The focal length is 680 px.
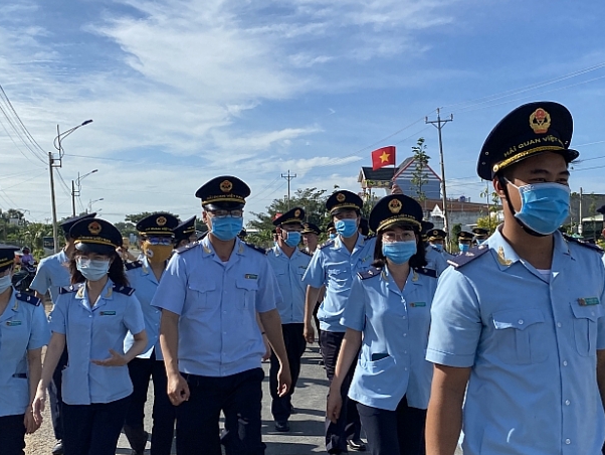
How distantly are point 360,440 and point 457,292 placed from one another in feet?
14.0

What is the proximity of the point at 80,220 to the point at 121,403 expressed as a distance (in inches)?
49.2

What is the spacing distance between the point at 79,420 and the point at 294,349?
3371 millimetres

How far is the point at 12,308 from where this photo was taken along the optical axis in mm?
4467

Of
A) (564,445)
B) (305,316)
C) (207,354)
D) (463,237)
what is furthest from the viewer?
(463,237)

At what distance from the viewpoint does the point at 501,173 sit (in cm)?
237

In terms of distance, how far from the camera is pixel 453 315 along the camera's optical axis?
7.22 feet

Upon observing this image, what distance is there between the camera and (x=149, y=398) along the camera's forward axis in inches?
347

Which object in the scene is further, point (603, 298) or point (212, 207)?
point (212, 207)

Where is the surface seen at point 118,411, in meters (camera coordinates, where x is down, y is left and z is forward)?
(1.18, 1.18, 4.41)

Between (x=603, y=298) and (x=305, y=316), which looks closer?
(x=603, y=298)

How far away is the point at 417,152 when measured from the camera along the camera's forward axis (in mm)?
38480

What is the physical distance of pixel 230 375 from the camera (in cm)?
416

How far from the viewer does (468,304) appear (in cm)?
219

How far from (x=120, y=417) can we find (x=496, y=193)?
3084 millimetres

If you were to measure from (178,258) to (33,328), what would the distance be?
1083mm

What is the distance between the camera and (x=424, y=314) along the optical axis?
396 centimetres

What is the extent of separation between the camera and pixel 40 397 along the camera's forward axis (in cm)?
441

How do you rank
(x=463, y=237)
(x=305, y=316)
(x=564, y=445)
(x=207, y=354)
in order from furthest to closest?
(x=463, y=237) > (x=305, y=316) > (x=207, y=354) > (x=564, y=445)

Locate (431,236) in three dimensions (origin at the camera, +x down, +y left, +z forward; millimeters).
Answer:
(125, -1878, 9743)

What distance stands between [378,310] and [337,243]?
2.89 metres

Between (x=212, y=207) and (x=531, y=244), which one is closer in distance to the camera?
(x=531, y=244)

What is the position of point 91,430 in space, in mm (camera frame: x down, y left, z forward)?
(1287, 1327, 4359)
